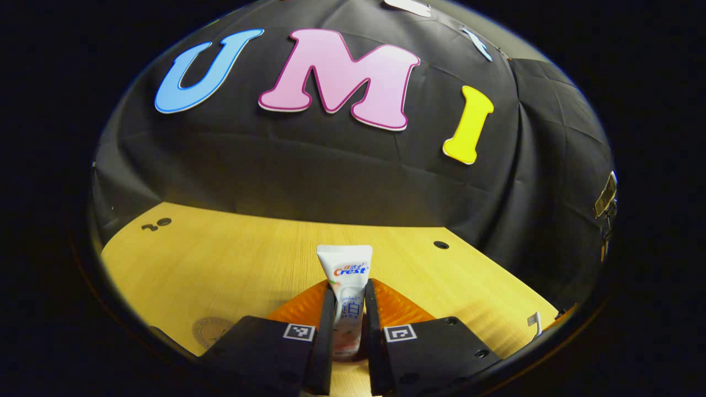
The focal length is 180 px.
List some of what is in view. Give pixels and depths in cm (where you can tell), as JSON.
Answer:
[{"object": "coaster", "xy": [212, 331]}, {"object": "toothpaste", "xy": [346, 286], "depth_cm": 11.9}]

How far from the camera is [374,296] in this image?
0.107 m

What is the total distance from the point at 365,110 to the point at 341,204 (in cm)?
28.7

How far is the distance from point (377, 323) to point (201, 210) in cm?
57.4

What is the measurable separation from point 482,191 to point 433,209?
0.245m

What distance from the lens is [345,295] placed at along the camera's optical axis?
11.6 cm

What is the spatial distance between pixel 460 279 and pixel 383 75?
1.932 feet

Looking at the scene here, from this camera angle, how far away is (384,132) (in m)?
0.409

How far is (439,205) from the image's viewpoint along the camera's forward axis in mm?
550

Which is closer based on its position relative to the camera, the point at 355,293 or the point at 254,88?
the point at 355,293

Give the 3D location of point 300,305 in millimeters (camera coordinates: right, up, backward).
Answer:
(-33, -74, -92)

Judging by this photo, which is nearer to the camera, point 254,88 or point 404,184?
point 254,88

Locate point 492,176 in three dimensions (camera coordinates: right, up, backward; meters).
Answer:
(0.546, 0.124, -0.526)

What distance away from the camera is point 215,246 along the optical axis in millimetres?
286

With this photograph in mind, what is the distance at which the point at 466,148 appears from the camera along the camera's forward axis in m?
0.462

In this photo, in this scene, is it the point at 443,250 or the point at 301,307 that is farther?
the point at 443,250

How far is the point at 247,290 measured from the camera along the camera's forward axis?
0.214 meters

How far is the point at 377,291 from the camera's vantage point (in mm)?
114
